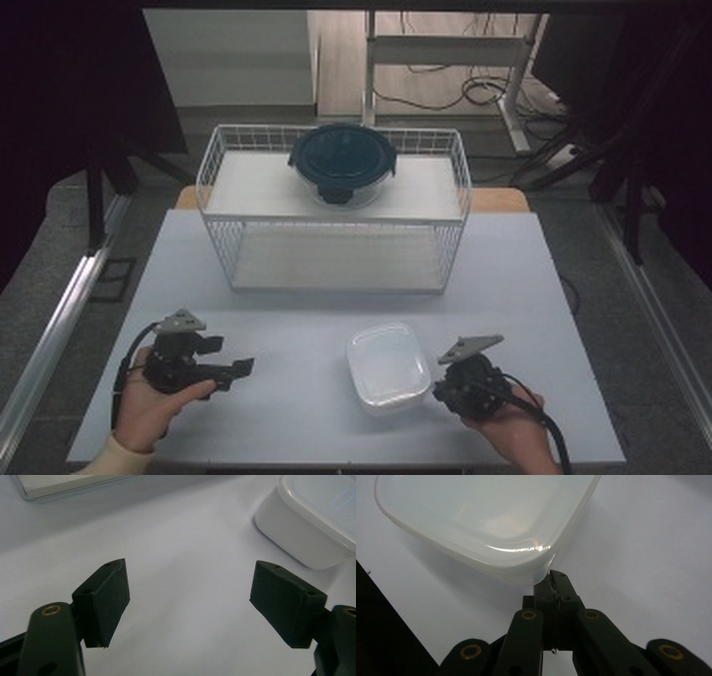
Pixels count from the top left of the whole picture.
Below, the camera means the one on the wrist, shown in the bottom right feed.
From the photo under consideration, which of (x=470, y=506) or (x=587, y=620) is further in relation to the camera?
(x=470, y=506)

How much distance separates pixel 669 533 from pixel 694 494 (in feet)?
0.14

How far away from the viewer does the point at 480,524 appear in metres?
0.16

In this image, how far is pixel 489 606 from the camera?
0.15m

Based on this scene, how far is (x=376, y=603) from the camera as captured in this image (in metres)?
0.15

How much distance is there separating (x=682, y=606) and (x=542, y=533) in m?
0.12

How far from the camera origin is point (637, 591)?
0.458ft

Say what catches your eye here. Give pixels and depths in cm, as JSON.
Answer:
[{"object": "container", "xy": [481, 516], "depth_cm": 16.3}]

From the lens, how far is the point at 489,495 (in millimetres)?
168

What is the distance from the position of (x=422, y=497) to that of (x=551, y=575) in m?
0.15

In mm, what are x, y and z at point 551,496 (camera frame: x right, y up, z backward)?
(16, 71, -161)

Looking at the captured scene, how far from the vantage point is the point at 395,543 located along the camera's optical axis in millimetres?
165

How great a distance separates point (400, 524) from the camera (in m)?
0.17

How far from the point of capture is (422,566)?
0.16 metres

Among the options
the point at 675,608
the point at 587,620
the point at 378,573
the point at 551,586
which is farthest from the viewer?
the point at 378,573

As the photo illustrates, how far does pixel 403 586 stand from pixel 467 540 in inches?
2.69

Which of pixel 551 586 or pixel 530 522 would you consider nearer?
pixel 551 586

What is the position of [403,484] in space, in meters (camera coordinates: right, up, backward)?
(-0.124, 0.088, -0.173)
